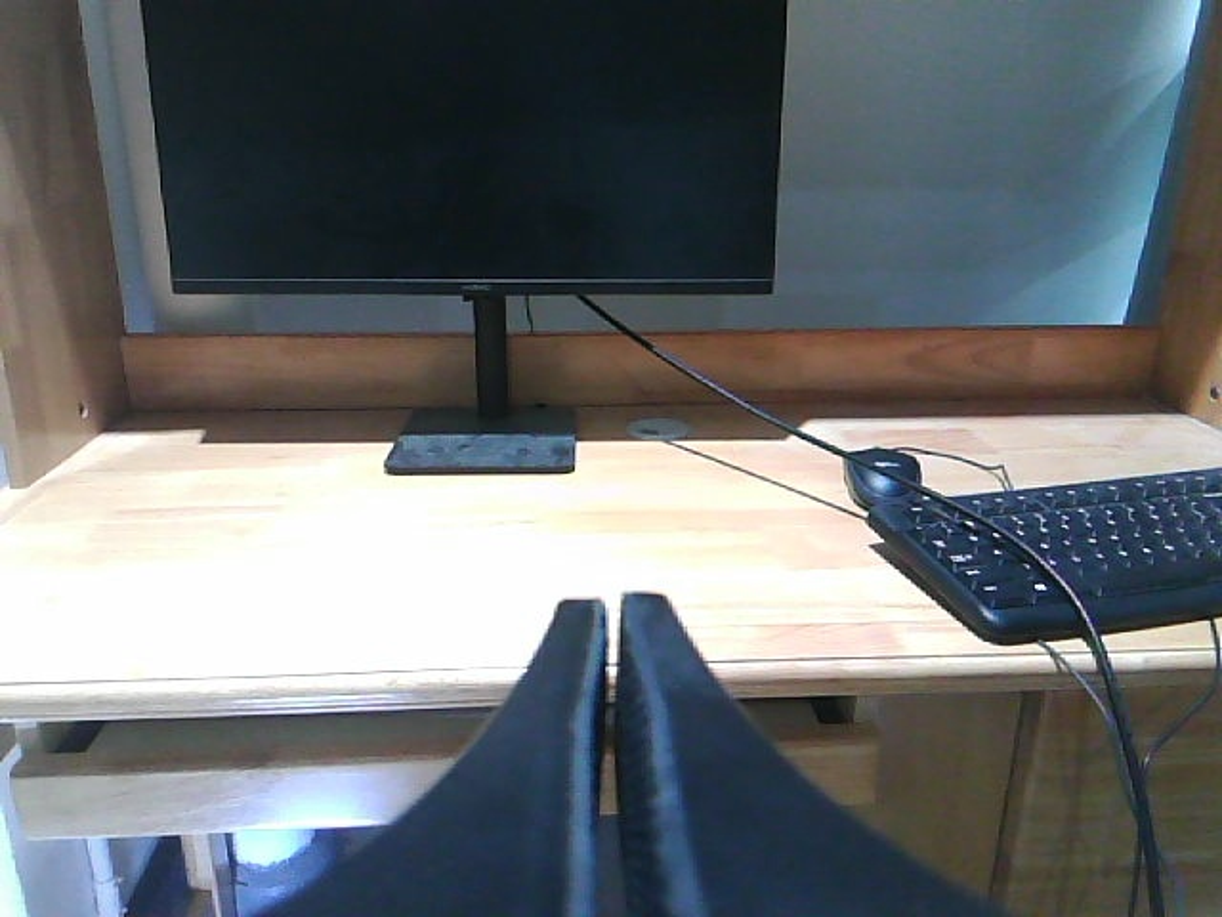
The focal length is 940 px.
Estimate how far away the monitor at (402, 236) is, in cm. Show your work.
Real span ≈ 53.9 cm
Edge pixels: (167, 236), (774, 236)
Span in pixels = 774 − 167 = 607 px
Distance from the camera = focal length × real span / span in pixels = 940 × 53.9 / 607 = 83.5 cm
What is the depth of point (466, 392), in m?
1.03
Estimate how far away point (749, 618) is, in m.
0.62
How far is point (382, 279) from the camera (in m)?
0.87
